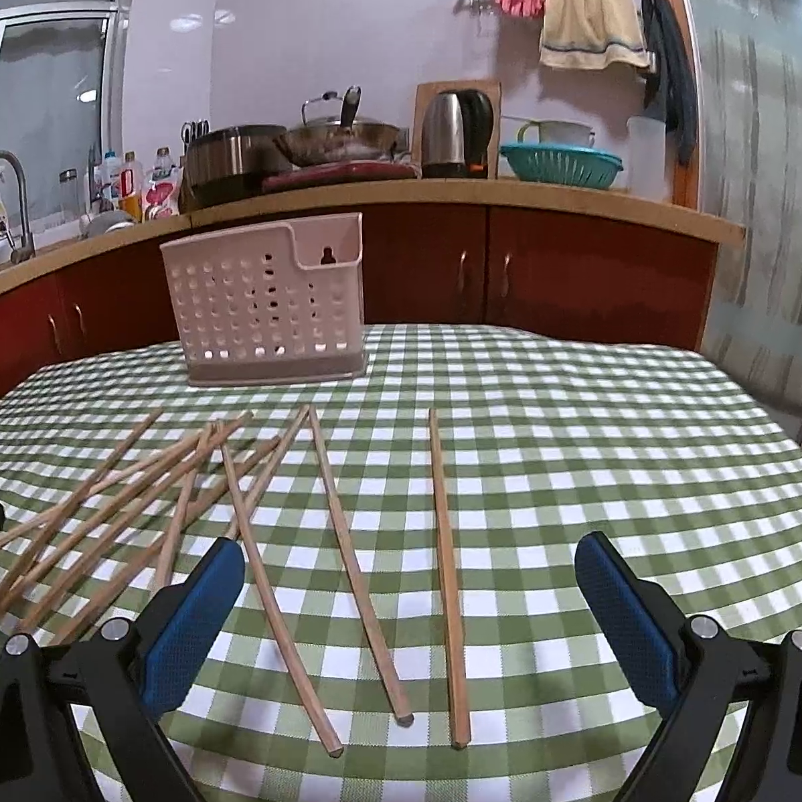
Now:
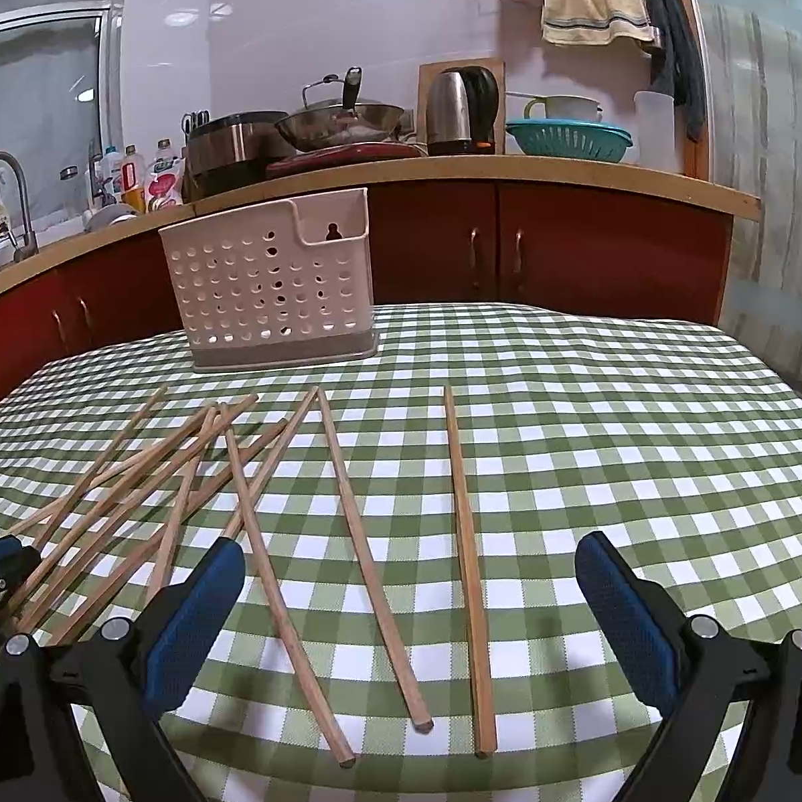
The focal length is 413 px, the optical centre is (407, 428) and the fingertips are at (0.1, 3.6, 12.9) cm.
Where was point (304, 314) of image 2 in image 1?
[297, 335]
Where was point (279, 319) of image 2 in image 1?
[273, 338]
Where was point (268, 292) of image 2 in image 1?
[264, 312]
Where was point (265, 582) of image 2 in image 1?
[260, 588]
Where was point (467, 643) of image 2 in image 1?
[445, 646]
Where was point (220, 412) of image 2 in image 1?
[217, 428]
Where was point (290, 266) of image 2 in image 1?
[286, 288]
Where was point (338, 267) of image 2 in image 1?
[331, 290]
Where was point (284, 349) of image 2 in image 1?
[277, 367]
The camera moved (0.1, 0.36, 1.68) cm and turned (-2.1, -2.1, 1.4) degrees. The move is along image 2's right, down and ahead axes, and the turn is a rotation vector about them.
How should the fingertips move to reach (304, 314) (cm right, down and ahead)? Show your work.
In image 1: (297, 335)
Lens distortion: small
Without the rotation = (297, 335) rotated by (2.1, 2.1, -1.4) degrees = (310, 322)
Shift in y = 322 - 314 = 8 px, too small to triangulate
Depth by eye: about 32.9 cm
Right of the camera: about -8.7 cm
Down from the camera: about -9.5 cm
Offset = (right, down, depth) - fingertips = (-8.7, -9.5, 32.9) - (0.1, 3.6, 12.9) = (-8.8, -13.1, 20.0) cm
Would the fingertips close on that exact spot? no
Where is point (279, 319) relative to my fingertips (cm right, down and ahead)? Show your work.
In image 1: (273, 338)
Lens distortion: small
Without the rotation = (273, 338) rotated by (2.1, 2.1, -1.4) degrees = (286, 326)
Shift in x = 286 - 279 = 7 px, too small to triangulate
Depth by eye: about 32.8 cm
Right of the camera: about -10.8 cm
Down from the camera: about -9.2 cm
Offset = (right, down, depth) - fingertips = (-10.8, -9.2, 32.8) - (0.1, 3.6, 12.9) = (-10.9, -12.8, 19.9) cm
Would the fingertips close on that exact spot? no
